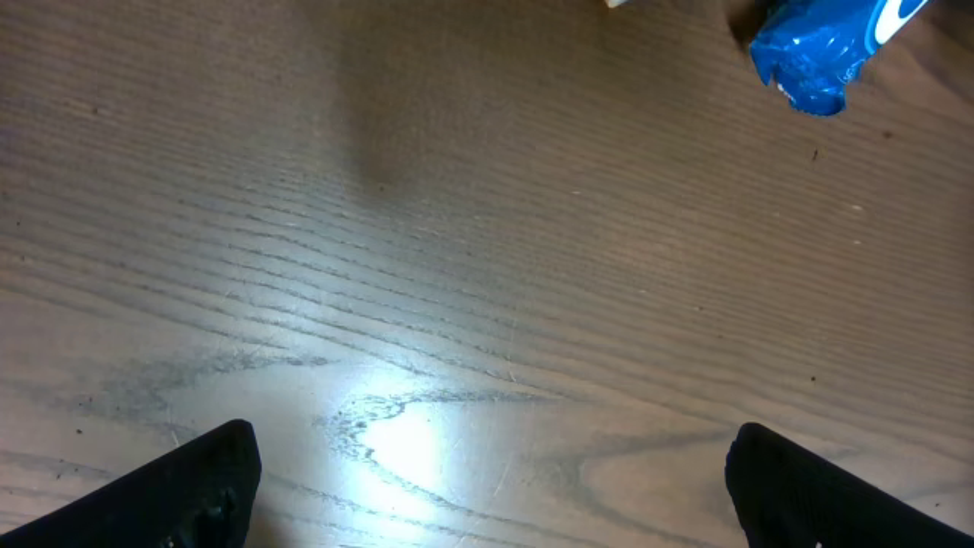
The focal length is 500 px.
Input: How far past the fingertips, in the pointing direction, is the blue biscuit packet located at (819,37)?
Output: 0.134 m
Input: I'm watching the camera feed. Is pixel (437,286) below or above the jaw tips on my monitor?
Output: above
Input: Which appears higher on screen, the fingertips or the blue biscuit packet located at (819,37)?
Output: the blue biscuit packet located at (819,37)
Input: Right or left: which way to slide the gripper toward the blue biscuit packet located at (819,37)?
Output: right
